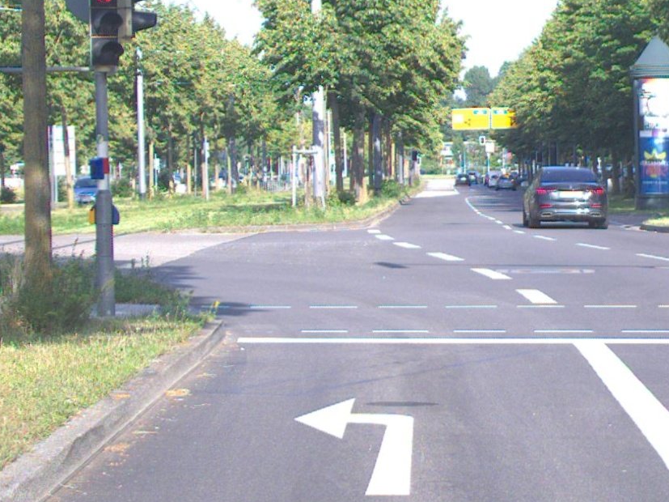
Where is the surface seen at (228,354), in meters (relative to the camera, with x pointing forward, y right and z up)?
(20.34, -0.77, -0.75)

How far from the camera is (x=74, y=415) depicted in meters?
14.2

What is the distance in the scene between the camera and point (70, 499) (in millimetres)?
12059

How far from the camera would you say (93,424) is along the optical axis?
14063 mm

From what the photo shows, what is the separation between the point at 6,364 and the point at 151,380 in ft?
4.40

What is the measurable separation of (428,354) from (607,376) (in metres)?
2.62

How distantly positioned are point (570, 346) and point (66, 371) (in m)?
5.91

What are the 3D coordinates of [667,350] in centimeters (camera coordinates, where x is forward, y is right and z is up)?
(2134, 257, -77)

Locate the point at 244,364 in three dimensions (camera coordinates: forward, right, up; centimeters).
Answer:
(1986, -64, -80)

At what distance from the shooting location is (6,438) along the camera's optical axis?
13237 millimetres

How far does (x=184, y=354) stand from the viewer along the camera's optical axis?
18880mm

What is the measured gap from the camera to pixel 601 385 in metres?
18.2

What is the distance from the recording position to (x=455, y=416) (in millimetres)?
16092

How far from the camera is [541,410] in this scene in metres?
16.3

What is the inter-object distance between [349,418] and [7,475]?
4374 millimetres

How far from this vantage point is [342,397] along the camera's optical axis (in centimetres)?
1722
